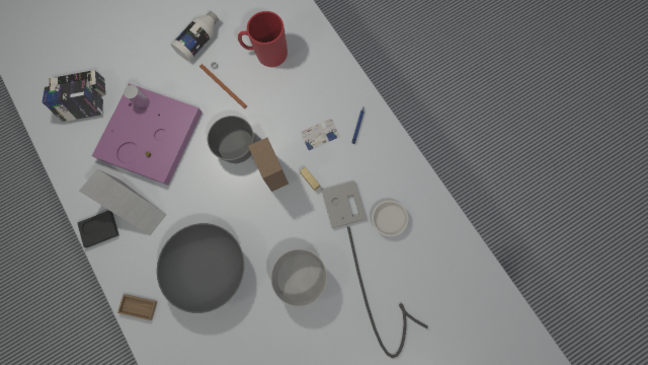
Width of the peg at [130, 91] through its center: 3.4 centimetres
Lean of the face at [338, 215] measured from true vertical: 89°
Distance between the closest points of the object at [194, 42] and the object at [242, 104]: 2.5 centimetres
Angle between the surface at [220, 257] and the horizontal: 5°
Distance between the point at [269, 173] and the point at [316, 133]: 21.2 centimetres
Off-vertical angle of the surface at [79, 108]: 14°
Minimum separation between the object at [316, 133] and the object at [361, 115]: 3.2 centimetres
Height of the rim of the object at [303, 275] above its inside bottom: 5.2 centimetres
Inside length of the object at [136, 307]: 7.0 centimetres
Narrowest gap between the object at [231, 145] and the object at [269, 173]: 1.7 centimetres
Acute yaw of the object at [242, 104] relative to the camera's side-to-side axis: 44°
